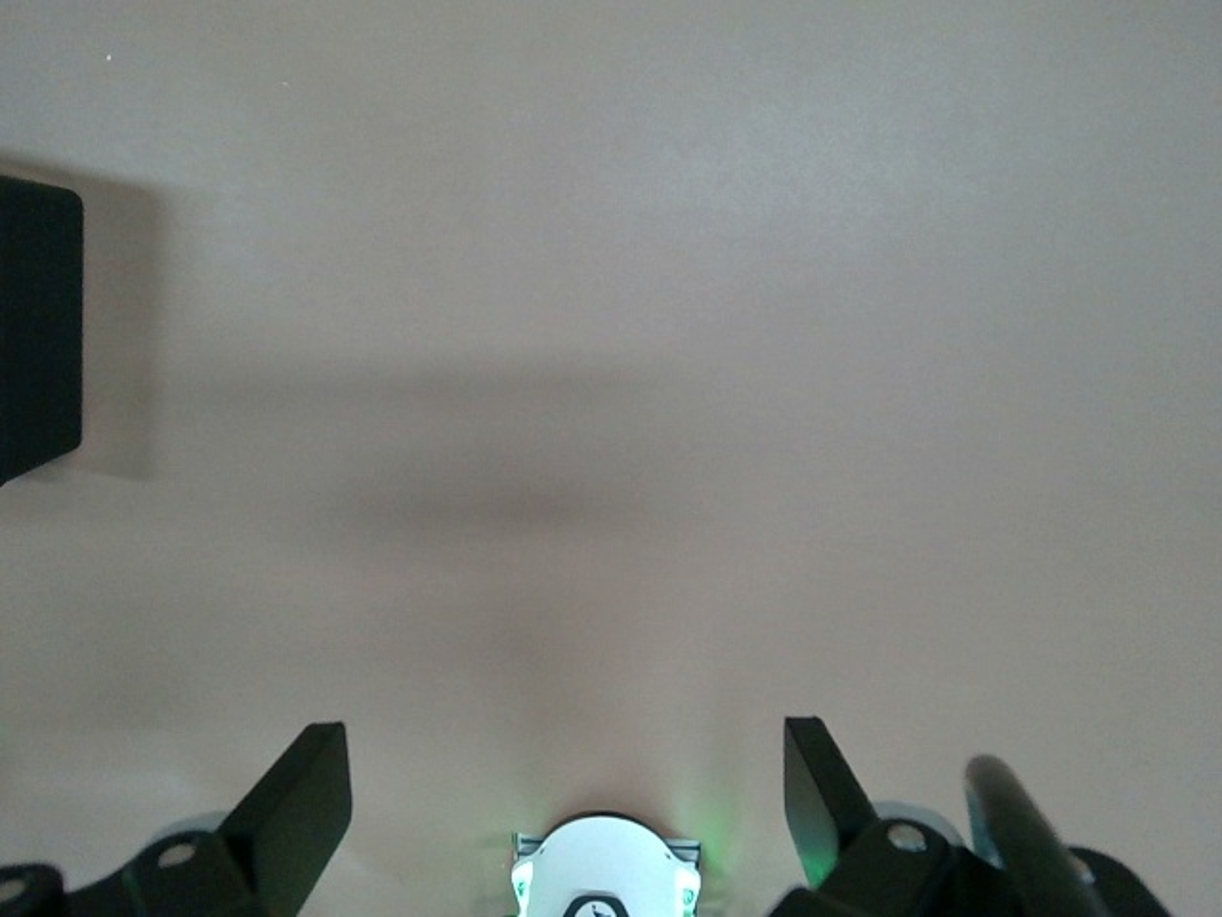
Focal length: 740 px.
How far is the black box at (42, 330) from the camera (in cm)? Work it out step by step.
True size ≈ 22.0 cm
Endpoints: (42, 186), (42, 463)
Size in the image = 463 - 186 = 277 px
Depth = focal length · true size / size in the image = 740 · 22.0 / 277 = 58.8 cm
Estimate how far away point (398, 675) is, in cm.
70.8
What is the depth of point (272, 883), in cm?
11.7
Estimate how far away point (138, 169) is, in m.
0.59
